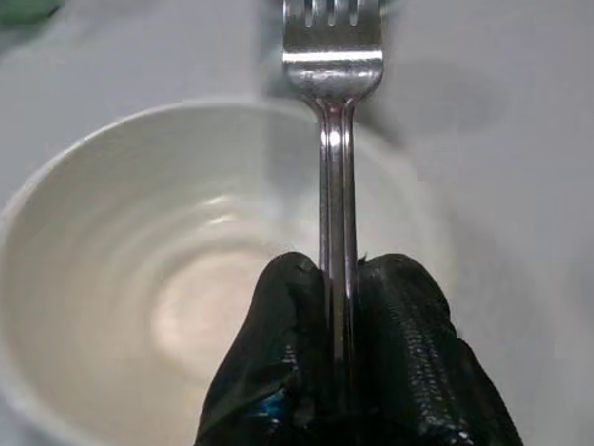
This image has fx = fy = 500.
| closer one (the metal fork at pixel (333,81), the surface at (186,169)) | the metal fork at pixel (333,81) |
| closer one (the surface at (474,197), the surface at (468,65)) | the surface at (474,197) |
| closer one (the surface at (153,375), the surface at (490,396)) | the surface at (490,396) |
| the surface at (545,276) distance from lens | 23 centimeters |
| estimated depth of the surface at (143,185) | 22 centimeters |
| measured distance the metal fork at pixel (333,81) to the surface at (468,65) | 27 centimeters |
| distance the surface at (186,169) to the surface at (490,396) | 18 centimeters |
